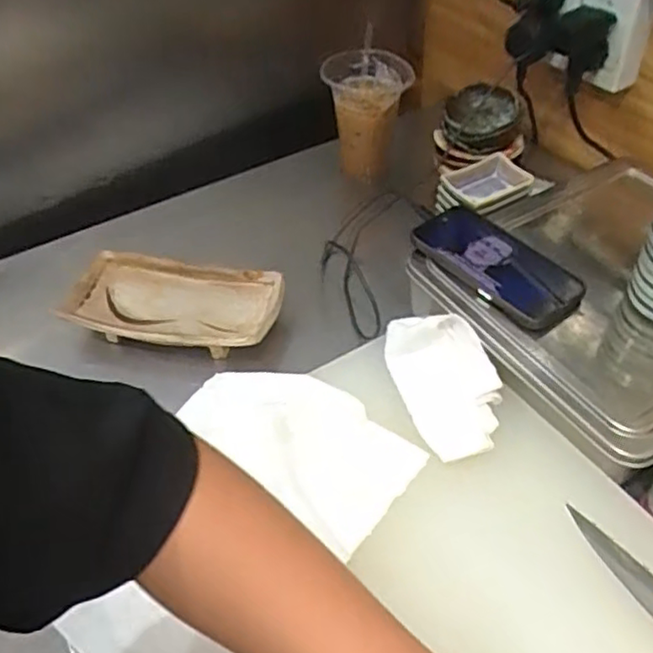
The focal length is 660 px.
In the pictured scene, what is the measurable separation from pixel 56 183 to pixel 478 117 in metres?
0.55

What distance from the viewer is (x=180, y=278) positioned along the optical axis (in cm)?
72.8

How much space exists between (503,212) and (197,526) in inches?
20.83

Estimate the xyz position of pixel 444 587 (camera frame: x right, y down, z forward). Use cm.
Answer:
(8.3, 18.3, 46.4)

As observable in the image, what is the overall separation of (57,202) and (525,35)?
0.63m

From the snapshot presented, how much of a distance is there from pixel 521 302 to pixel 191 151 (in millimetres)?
635

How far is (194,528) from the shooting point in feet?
0.99

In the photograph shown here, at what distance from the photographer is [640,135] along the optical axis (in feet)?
2.60

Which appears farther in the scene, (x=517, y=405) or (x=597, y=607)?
(x=517, y=405)

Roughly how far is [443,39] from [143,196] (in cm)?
53.7

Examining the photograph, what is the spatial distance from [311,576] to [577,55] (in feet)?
2.26

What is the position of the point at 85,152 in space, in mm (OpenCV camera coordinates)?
(-315, -227, 862)

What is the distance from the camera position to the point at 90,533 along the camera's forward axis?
0.937 ft

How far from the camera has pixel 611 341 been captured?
0.64 meters

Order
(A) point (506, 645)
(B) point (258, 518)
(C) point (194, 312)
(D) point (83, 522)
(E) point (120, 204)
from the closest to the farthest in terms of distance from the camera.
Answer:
(D) point (83, 522) < (B) point (258, 518) < (A) point (506, 645) < (C) point (194, 312) < (E) point (120, 204)

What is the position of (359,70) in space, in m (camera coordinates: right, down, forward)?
(0.043, -0.332, 0.855)

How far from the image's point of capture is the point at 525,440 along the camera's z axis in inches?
21.41

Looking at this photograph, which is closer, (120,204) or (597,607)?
(597,607)

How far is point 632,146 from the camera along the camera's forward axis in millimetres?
806

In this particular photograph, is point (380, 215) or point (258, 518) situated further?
point (380, 215)

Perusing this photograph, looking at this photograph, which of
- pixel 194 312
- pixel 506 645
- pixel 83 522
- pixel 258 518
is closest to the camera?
pixel 83 522

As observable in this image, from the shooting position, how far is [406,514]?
1.643ft

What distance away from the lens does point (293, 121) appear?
1031mm
